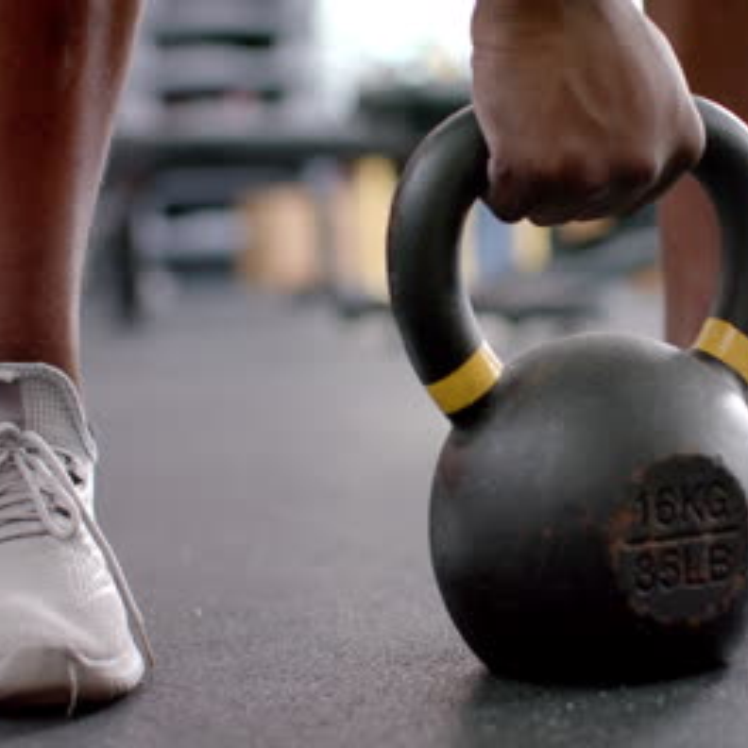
depth to the kettlebell handle: 92.3 cm
the black kettlebell near (599, 440) observed depth: 93.4 cm
distance from the kettlebell handle near (466, 179) to the black kettlebell near (599, 440): 12.6 cm
